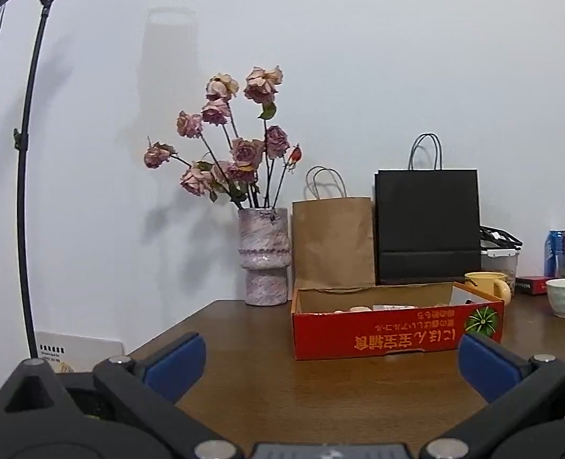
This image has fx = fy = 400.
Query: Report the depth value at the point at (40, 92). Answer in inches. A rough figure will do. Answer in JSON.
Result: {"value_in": 47}
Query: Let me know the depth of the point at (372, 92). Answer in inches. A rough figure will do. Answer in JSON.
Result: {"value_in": 40}
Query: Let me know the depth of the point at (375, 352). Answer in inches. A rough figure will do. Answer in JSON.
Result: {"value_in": 21}
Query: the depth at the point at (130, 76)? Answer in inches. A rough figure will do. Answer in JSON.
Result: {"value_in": 44}
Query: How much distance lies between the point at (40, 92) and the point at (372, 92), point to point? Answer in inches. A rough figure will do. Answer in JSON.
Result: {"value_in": 45}
